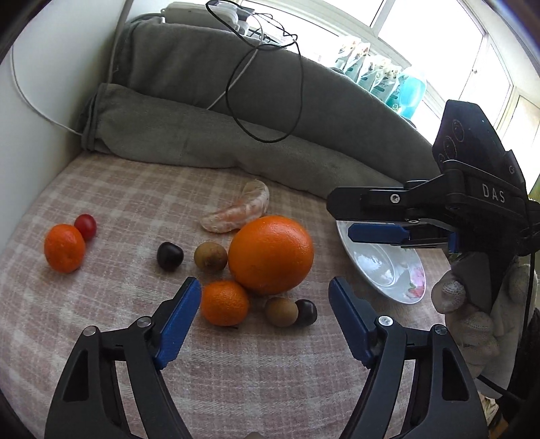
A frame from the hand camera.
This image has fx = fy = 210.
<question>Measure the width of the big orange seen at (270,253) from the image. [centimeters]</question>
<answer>6.7 centimeters</answer>
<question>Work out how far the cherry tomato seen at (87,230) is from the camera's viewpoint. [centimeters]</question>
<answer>13.5 centimeters</answer>
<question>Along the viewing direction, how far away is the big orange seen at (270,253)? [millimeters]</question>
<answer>145 millimeters</answer>
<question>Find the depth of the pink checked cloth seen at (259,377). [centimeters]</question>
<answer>12.3 centimeters</answer>
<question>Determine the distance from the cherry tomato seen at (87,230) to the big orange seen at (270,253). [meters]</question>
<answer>0.165 meters</answer>
